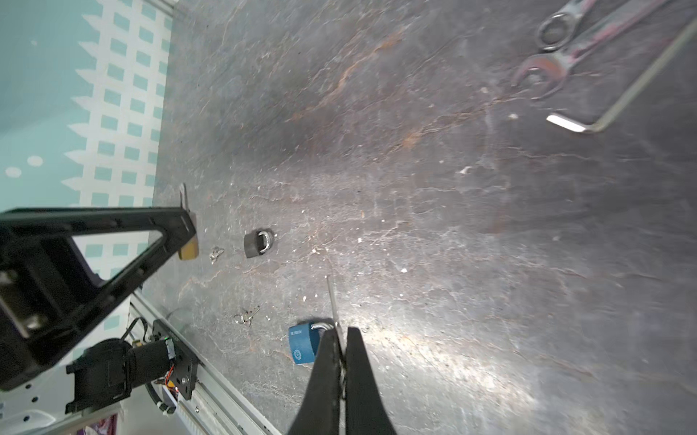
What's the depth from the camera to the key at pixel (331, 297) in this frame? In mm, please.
259 millimeters.

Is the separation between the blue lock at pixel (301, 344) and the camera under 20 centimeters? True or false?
False.

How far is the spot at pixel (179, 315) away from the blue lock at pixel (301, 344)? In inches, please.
14.2 inches.

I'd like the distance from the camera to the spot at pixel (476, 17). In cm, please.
19.9 centimeters.

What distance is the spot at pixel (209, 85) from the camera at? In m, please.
0.479 meters.

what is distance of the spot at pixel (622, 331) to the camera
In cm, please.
14.2 centimeters.

